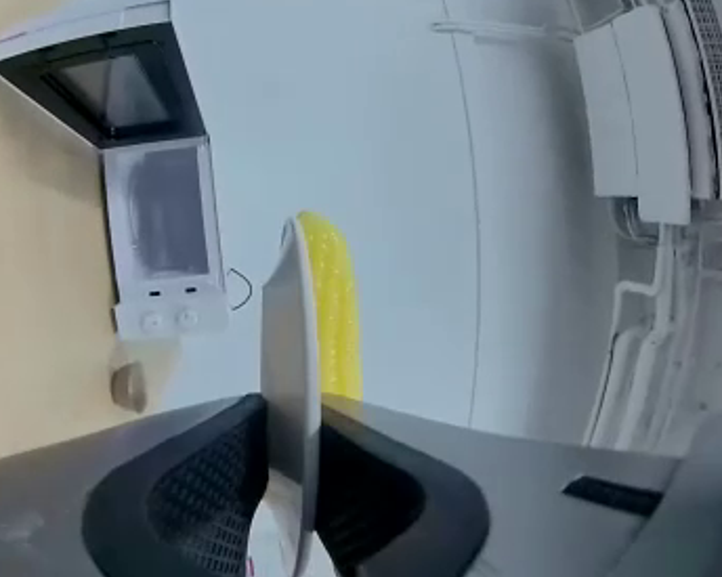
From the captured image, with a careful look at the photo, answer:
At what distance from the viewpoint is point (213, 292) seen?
1.864 feet

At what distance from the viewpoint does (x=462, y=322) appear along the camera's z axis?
153.2 cm

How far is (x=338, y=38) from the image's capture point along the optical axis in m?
1.00

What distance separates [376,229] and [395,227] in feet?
0.27

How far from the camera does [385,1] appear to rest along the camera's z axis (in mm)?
1022

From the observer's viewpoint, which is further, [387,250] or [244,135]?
[387,250]

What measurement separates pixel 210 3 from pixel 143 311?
1.14m

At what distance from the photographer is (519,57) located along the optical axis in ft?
4.35

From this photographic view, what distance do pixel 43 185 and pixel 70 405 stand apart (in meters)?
0.33

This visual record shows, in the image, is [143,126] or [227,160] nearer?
[143,126]

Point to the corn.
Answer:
[326,303]

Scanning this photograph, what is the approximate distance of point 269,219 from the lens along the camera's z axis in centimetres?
108.8

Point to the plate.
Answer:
(284, 376)

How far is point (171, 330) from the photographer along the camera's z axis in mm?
540

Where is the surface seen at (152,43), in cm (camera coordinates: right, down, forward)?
(-20.7, -26.0, 22.2)

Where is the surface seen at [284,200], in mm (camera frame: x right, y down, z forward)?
(-269, -318, 1090)

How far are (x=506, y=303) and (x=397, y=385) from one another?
66.6 centimetres

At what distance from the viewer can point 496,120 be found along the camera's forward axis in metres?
1.34

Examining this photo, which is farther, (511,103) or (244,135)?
(511,103)
